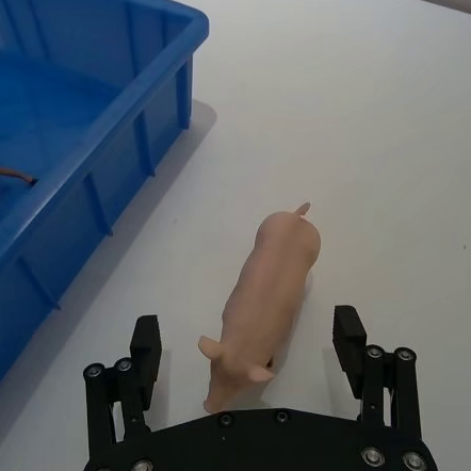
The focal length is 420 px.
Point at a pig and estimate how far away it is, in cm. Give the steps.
Pixel: (263, 305)
Opposite edges: (229, 296), (293, 321)
Span in the image = √((293 - 229)² + (321 - 296)²) = 69 px
Physical span ≈ 2.8 cm
Depth = focal length · physical span / span in the image = 420 · 2.8 / 69 = 17.0 cm
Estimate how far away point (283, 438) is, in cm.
10.6
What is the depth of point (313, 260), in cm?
18.6
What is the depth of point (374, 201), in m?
0.261
